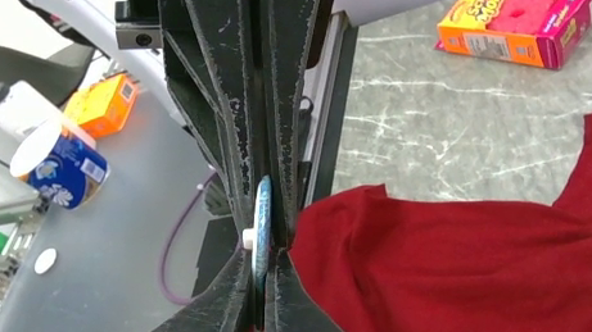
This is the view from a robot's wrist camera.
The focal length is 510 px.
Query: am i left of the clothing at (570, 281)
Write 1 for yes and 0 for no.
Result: 1
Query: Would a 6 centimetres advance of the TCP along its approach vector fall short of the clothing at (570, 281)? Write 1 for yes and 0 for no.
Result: 1
